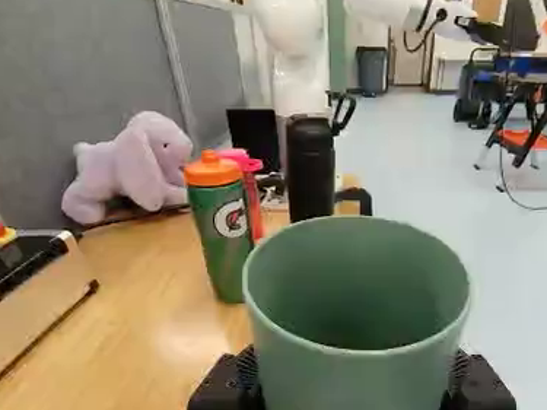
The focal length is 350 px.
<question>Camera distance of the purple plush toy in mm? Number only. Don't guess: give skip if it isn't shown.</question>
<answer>809</answer>
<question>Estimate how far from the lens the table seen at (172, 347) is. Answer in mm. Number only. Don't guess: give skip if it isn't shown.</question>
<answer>473</answer>
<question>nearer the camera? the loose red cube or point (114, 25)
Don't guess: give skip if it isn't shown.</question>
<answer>skip</answer>
